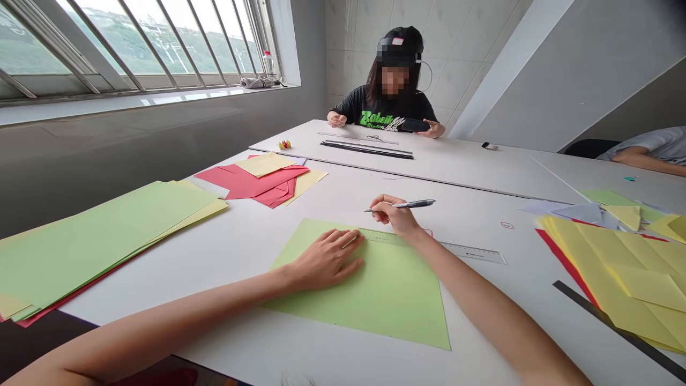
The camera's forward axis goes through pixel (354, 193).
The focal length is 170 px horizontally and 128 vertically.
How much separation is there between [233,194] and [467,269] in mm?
545

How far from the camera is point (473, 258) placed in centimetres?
35.1

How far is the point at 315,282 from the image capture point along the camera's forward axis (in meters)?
0.263

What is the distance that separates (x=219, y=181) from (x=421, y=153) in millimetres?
752

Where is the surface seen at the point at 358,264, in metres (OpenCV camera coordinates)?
(0.008, 0.171, 0.306)

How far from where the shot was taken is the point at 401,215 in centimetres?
30.2

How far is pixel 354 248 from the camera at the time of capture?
319 mm

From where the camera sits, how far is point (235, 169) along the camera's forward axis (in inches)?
21.19

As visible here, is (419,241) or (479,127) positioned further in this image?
(479,127)

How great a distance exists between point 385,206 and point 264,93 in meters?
1.285

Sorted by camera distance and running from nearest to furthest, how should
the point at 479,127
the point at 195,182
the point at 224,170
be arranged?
the point at 195,182
the point at 224,170
the point at 479,127

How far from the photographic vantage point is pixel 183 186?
455 millimetres

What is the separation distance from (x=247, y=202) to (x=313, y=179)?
196 millimetres

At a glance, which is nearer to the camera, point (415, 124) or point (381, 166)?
point (381, 166)

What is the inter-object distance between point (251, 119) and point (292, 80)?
48.3cm

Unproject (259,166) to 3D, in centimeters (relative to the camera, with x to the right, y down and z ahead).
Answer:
(-31.3, -11.5, 56.0)

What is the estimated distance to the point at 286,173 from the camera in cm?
53.4

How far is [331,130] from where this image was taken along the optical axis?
0.894m

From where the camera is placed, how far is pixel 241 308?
22.5 cm

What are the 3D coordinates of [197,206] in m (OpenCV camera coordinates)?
(-0.366, 0.043, 0.396)

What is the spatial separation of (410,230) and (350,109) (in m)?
0.984

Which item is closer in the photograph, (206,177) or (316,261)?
(316,261)

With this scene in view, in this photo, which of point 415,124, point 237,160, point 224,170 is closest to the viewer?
point 224,170
